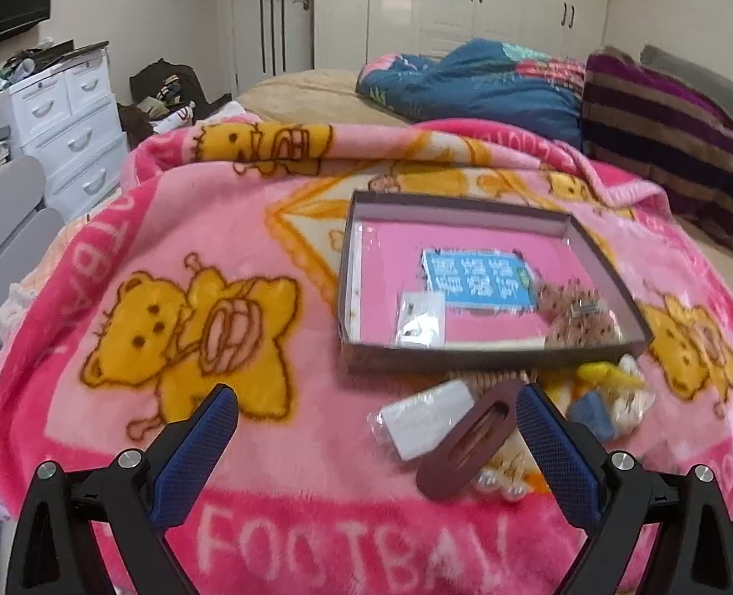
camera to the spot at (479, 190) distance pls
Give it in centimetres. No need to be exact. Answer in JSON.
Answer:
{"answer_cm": 50}
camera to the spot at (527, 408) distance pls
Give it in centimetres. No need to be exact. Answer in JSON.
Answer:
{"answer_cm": 10}
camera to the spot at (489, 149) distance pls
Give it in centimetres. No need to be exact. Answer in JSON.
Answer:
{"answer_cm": 53}
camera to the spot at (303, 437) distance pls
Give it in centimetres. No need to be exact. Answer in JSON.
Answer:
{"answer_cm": 22}
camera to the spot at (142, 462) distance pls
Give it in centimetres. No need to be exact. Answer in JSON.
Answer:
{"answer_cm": 6}
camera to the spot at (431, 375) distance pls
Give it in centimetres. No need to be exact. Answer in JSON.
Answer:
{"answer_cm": 26}
